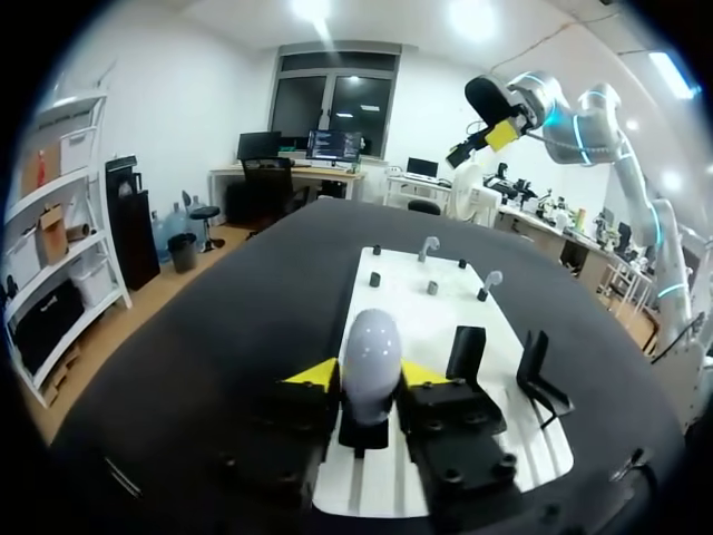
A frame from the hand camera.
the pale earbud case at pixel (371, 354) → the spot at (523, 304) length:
262 millimeters.
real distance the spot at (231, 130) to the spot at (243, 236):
1357 millimeters.
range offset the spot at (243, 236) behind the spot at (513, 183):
711 millimeters.
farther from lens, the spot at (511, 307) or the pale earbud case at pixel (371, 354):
The spot at (511, 307).
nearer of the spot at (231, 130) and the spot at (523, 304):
The spot at (523, 304).
